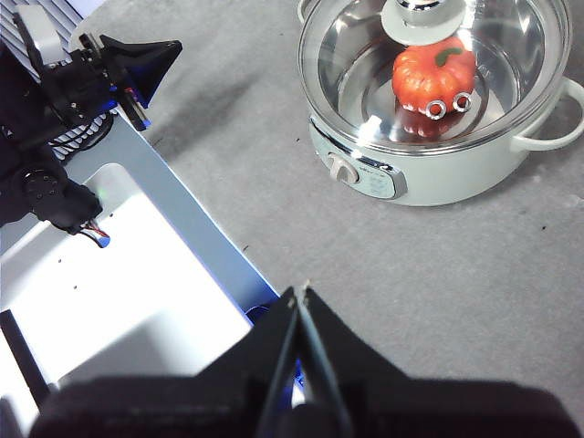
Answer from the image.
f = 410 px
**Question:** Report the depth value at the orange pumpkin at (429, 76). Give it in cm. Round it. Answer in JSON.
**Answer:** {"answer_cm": 39}

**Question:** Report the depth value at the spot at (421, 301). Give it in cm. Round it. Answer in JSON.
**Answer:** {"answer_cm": 43}

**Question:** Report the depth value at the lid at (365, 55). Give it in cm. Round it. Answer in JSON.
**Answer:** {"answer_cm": 49}

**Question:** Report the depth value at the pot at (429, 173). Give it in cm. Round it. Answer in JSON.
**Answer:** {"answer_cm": 37}

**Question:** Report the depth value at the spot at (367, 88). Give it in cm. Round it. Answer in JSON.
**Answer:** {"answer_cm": 49}

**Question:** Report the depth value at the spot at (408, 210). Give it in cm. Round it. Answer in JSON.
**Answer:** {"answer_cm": 47}

